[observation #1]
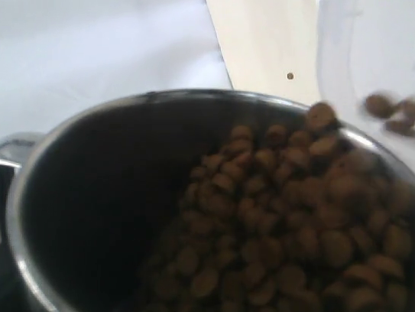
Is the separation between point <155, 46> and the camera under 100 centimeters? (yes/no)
yes
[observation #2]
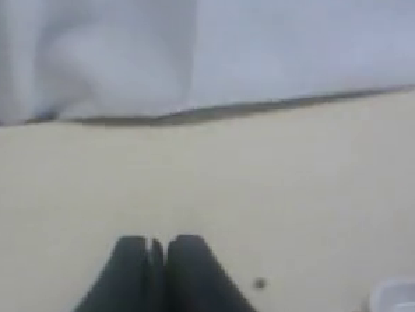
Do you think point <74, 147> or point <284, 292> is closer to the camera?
point <284, 292>
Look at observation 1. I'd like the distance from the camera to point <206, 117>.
12.0 centimeters
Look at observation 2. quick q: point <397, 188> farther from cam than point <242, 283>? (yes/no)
yes
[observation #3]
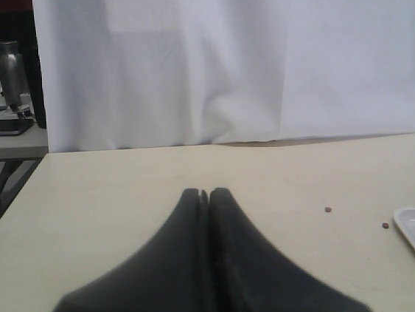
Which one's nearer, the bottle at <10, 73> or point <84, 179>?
point <84, 179>
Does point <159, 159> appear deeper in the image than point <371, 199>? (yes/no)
yes
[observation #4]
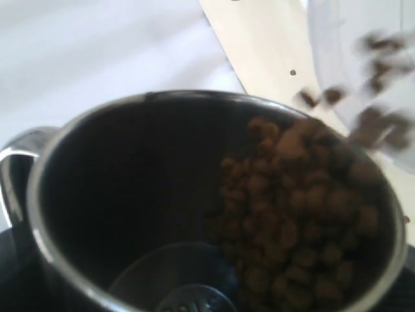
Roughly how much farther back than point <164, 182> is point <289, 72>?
30.8 centimeters
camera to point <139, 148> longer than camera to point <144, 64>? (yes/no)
no
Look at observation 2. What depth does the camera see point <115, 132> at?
66.0 centimeters
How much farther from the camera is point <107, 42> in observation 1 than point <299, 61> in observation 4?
14.3 centimeters
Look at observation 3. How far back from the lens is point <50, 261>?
42.6 centimeters
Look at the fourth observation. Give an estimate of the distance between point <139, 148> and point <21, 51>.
52.0 centimeters
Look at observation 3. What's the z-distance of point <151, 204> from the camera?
52.0 centimeters
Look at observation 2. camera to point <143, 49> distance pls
62.3 centimeters
